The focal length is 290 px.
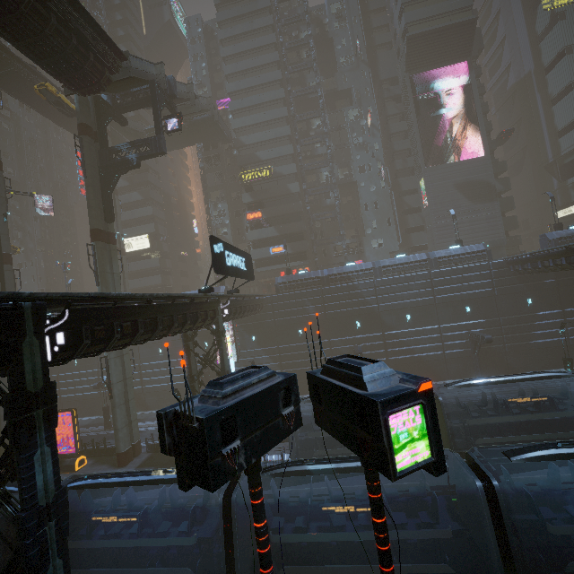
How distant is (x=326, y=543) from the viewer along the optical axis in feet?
37.1

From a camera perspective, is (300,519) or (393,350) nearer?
(300,519)

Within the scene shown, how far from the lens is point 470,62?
4181 cm

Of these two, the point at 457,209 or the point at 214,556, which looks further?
the point at 457,209

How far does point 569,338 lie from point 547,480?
27.8 metres

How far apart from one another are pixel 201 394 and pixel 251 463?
1611 millimetres

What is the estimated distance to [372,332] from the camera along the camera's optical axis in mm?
32312

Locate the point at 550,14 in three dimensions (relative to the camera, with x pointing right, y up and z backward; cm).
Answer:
(4520, 4674, -4928)

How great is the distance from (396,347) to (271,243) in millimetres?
23472

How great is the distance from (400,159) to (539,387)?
1415 inches

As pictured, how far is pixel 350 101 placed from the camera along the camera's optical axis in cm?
4725

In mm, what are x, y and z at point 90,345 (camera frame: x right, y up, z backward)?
(-6854, -2045, -9992)

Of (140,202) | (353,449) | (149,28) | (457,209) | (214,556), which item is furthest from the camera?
(149,28)

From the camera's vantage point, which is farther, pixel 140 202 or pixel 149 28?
pixel 149 28

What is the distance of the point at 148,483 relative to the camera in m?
10.9

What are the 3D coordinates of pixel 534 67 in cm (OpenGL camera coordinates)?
(4679, 4152, -5434)

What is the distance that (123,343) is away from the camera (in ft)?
37.2

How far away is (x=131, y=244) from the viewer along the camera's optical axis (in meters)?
49.1

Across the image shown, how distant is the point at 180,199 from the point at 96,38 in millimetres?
43085

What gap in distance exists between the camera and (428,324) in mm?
31484

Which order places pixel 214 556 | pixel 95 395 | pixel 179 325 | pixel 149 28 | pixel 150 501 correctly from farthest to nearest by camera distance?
1. pixel 149 28
2. pixel 95 395
3. pixel 179 325
4. pixel 150 501
5. pixel 214 556

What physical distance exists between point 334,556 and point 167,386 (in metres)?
31.0

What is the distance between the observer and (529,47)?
179 feet
